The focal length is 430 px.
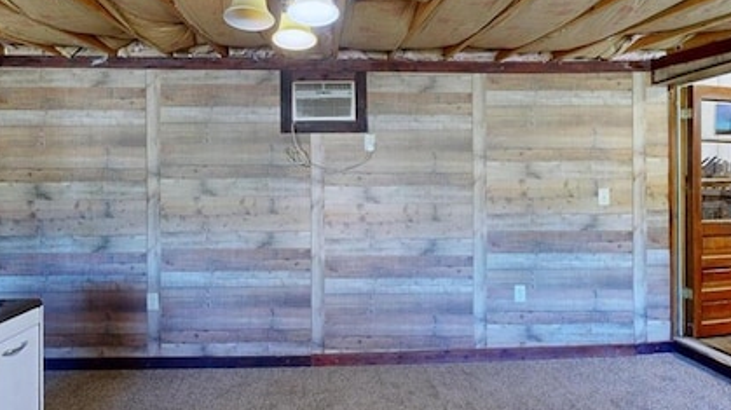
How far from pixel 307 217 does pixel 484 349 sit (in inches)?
63.0

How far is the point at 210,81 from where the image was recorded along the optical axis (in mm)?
2935

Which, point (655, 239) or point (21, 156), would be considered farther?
point (655, 239)

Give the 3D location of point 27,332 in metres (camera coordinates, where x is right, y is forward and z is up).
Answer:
(-1.40, 1.70, -0.52)

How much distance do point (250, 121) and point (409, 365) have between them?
6.77ft

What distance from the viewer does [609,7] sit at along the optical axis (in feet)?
7.20

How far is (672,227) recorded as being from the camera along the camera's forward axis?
3527 mm

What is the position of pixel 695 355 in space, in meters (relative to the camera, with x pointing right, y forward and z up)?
(2.30, 3.39, -1.04)

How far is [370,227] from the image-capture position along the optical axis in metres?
3.17

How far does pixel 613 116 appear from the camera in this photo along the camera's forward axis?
133 inches

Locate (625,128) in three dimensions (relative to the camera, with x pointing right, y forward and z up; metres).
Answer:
(1.90, 3.39, 0.58)

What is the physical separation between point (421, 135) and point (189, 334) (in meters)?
2.18

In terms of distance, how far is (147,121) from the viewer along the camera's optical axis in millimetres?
2894

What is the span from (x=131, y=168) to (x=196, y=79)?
777mm

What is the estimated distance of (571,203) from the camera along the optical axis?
11.0 feet

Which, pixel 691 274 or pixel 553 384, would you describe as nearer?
pixel 553 384

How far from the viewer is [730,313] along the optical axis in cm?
374

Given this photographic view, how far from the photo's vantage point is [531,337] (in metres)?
3.37

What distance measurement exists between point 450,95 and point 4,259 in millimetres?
3368

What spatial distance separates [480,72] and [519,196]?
95 centimetres

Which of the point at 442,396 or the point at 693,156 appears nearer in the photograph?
the point at 442,396
